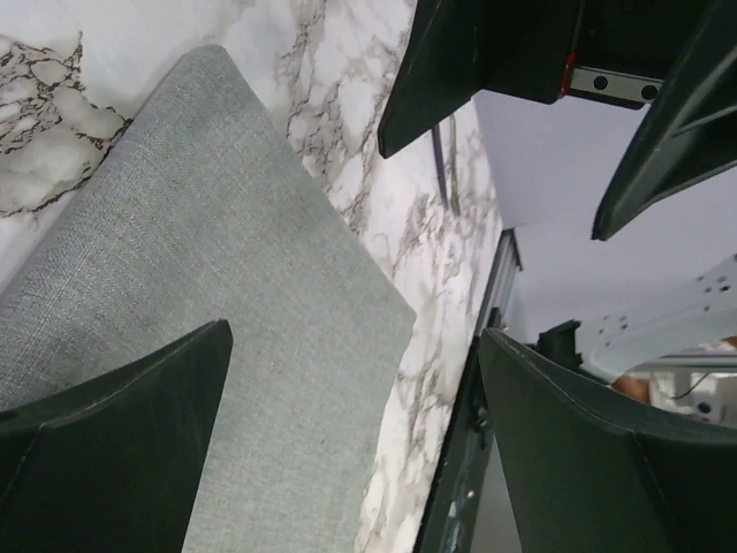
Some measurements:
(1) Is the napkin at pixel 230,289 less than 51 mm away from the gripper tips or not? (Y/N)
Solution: N
